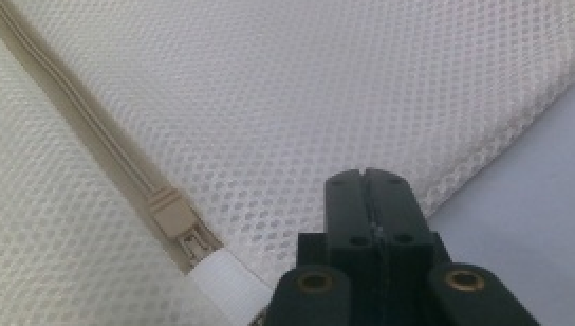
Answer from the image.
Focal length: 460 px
From the viewpoint of this photo, the slider at [170, 212] is 142 millimeters away.
Pixel [214, 68] sits 190 millimeters from the camera.
Seen from the camera, pixel [199, 236] lies at a depth of 136 millimeters.
From the lens, pixel [529, 240] is about 130 millimeters away.
From the lens, pixel [371, 202] is about 89 millimeters away.
The depth of pixel [461, 49] is 175 millimeters.
Pixel [432, 22] and the slider at [170, 212] are 128 millimeters apart.
